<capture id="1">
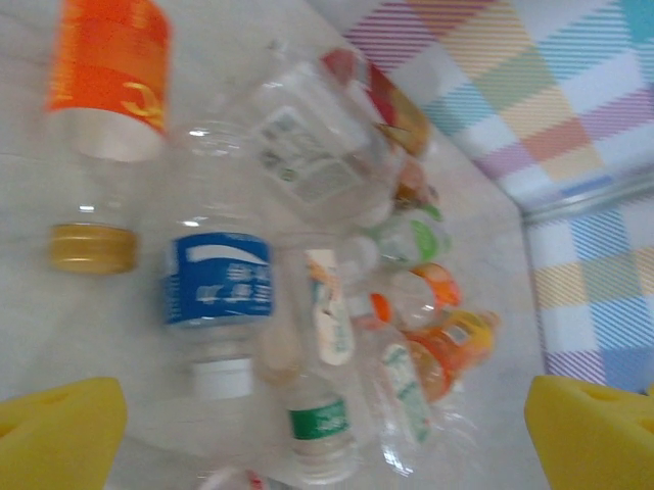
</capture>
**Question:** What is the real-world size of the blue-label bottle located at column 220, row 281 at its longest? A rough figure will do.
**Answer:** 167 mm

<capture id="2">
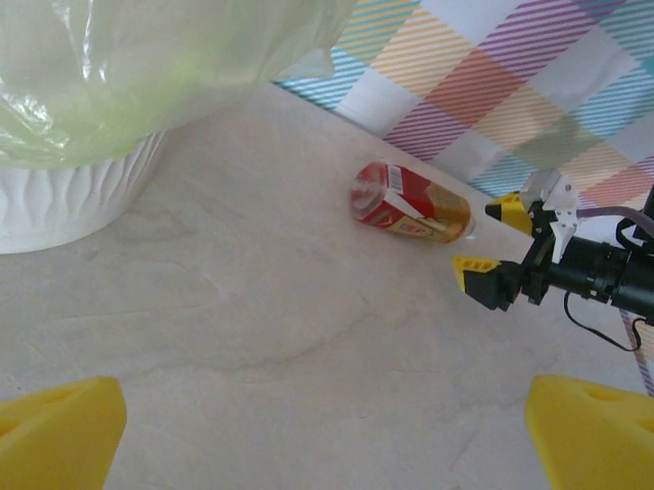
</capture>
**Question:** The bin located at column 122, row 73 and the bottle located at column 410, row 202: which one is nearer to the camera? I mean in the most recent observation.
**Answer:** the bin

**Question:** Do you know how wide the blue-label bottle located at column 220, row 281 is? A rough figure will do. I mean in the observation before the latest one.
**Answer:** 58 mm

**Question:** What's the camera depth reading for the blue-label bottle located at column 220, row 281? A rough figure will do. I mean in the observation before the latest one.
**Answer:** 211 mm

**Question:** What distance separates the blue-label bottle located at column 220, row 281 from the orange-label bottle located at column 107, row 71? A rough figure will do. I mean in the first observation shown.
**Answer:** 119 mm

